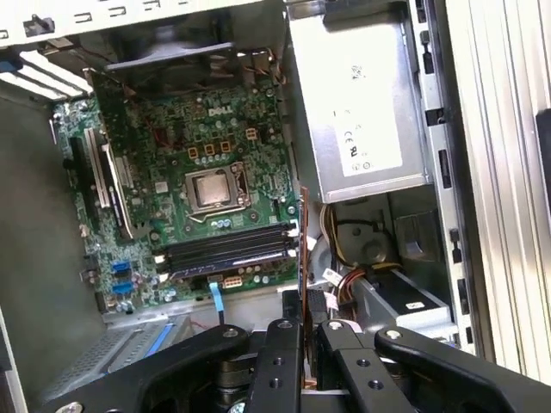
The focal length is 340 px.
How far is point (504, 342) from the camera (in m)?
0.418
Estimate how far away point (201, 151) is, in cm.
38.0
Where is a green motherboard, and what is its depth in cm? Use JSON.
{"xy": [170, 145], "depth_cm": 37.8}
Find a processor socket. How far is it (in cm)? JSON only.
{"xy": [217, 189], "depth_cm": 37.9}
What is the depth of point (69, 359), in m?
0.325
